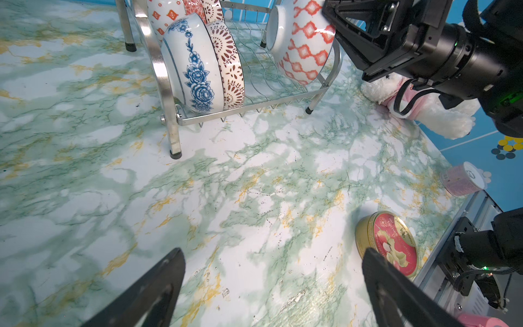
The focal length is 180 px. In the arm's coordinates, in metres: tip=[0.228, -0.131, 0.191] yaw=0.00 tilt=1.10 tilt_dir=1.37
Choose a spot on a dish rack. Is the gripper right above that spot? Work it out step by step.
Dish rack: at (271, 90)
Spot straight below the gripper: (219, 274)
Error right in the picture ≈ 0.071 m
Error up in the picture ≈ 0.359 m
Picture right, in the arm's axes = (cos(yaw), sin(yaw)) = (cos(0.00), sin(0.00)) = (1.000, 0.000)
Picture up, in the arm's axes = (-sin(yaw), cos(yaw)) = (0.000, 1.000)
Move = error right × picture right + error up × picture up = 0.071 × (1.000, 0.000) + 0.359 × (0.000, 1.000) = (0.071, 0.359) m
Goal = tip + move = (0.228, -0.131) + (0.071, 0.359) = (0.299, 0.228) m
Distance to move = √(0.071² + 0.359²) = 0.366 m
Lined up (within 0.02 m)? 0.366 ≥ 0.02, so no
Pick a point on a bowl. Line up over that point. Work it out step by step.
Bowl: at (191, 63)
Spot straight below the gripper: (219, 274)
Error right in the picture ≈ -0.077 m
Error up in the picture ≈ 0.178 m
Picture right, in the arm's axes = (cos(yaw), sin(yaw)) = (cos(0.00), sin(0.00)) = (1.000, 0.000)
Picture up, in the arm's axes = (-sin(yaw), cos(yaw)) = (0.000, 1.000)
Move = error right × picture right + error up × picture up = -0.077 × (1.000, 0.000) + 0.178 × (0.000, 1.000) = (-0.077, 0.178) m
Goal = tip + move = (0.228, -0.131) + (-0.077, 0.178) = (0.151, 0.047) m
Distance to move = √((-0.077)² + 0.178²) = 0.194 m
Lined up to begin with (within 0.02 m)? 0.194 ≥ 0.02, so no
